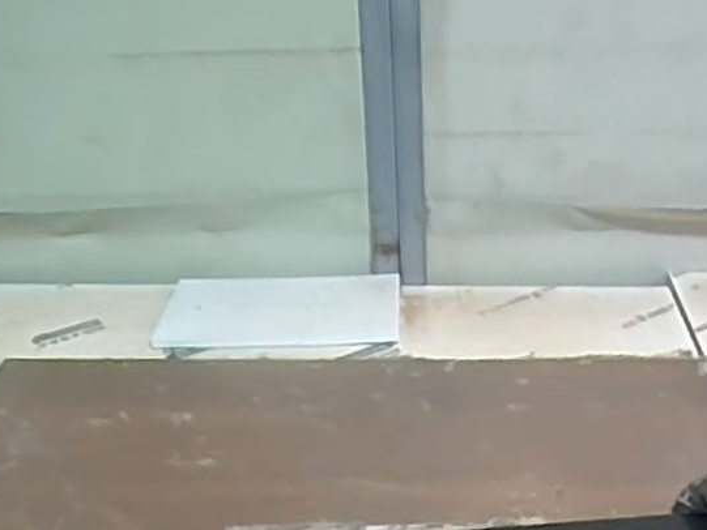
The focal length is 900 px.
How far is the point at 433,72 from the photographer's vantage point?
3.462 feet

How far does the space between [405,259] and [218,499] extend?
450 mm

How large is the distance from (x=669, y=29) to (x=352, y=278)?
49.0 cm

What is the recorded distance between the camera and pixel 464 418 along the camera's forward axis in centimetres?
90.4

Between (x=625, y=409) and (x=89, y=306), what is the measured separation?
2.173ft

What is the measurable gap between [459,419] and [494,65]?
42.3cm

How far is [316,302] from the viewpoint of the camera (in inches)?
44.50

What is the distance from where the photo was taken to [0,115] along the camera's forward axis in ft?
3.904

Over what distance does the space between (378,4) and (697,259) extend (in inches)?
21.57

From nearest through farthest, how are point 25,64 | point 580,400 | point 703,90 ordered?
point 580,400
point 703,90
point 25,64

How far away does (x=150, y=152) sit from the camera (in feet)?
3.886

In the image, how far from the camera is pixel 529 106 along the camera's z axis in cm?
108.2

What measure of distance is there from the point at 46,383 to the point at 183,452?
209mm

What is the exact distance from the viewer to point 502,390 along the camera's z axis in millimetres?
937

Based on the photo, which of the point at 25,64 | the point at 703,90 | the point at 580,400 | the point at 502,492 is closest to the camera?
the point at 502,492

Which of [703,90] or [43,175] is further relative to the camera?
[43,175]

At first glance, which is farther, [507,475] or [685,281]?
[685,281]

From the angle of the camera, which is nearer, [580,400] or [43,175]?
[580,400]

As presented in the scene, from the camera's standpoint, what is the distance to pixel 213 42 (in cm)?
111.2

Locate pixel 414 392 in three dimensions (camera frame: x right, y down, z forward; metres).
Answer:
(0.064, 0.133, 0.937)

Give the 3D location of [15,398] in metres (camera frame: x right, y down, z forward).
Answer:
(-0.350, 0.139, 0.950)

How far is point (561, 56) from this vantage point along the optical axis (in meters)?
1.051

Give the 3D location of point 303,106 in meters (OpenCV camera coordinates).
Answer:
(-0.060, -0.193, 1.099)
